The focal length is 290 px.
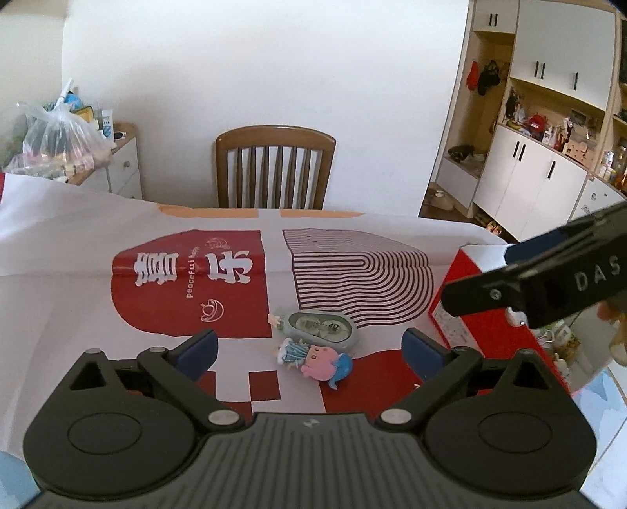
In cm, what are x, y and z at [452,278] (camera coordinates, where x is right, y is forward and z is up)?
(16.5, 31.2, -2.0)

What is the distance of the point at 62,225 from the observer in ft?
1.299

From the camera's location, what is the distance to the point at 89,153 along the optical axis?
0.556 meters

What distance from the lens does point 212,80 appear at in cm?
85.2

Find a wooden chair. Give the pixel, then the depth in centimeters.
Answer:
(274, 168), 111.0 centimeters

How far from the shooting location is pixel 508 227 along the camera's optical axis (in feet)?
6.606

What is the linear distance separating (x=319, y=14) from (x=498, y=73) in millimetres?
2428

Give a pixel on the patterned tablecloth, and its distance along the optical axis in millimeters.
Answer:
(78,251), 351 millimeters

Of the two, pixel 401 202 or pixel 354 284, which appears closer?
pixel 354 284

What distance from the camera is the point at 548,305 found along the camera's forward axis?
79mm

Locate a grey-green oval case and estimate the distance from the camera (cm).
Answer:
[319,327], 31.0 cm

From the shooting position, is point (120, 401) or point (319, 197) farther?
point (319, 197)

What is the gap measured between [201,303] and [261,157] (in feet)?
2.843

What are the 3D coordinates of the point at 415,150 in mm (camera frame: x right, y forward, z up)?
(468, 1185, 490)

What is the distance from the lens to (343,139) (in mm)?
1096

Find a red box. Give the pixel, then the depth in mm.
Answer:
(482, 329), 265 mm

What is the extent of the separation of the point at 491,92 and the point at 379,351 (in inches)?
123.44

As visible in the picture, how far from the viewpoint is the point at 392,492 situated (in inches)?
1.45

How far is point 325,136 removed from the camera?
1028 mm

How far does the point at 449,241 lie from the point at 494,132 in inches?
88.68

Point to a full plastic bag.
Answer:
(59,137)

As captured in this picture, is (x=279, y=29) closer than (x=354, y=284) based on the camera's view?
No
